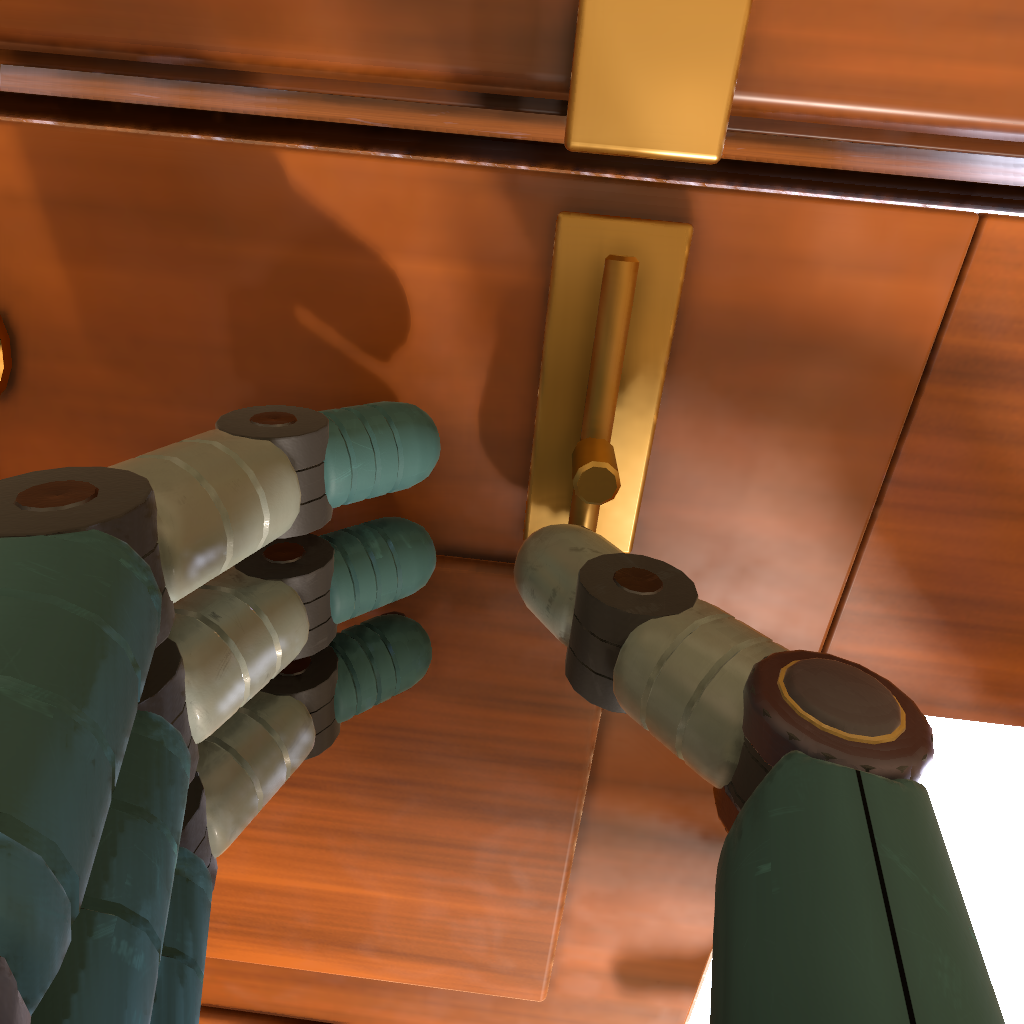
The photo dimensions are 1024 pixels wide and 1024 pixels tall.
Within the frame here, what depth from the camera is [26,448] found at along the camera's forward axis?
0.772 feet

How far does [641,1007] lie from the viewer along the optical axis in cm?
35.4

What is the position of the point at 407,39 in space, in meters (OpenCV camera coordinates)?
(-0.029, -0.130, 0.175)

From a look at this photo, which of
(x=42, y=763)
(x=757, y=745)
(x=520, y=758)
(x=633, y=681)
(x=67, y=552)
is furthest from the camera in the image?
(x=520, y=758)

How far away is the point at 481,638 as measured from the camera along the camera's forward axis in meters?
0.248

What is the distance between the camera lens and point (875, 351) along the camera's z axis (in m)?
0.199

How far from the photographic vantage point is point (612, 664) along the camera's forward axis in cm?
16.1

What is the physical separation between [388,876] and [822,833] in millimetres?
271

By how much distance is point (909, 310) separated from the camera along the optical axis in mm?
193

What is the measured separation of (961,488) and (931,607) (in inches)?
1.87

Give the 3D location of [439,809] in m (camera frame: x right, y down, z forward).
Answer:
(-0.033, 0.135, 0.289)

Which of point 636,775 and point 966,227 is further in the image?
point 636,775

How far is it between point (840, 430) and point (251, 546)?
18.3 centimetres

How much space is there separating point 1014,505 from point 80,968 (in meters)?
0.269

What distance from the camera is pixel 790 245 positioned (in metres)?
0.188

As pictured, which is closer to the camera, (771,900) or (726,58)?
(771,900)

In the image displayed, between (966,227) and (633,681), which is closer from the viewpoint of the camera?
(633,681)

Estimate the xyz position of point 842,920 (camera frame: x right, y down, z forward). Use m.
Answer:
(0.045, 0.055, 0.086)

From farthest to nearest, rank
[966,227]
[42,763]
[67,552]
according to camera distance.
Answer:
[966,227], [67,552], [42,763]

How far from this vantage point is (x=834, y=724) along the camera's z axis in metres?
0.119

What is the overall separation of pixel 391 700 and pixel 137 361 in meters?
0.158

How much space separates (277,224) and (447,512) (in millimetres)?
107

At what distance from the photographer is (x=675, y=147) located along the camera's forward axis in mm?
160
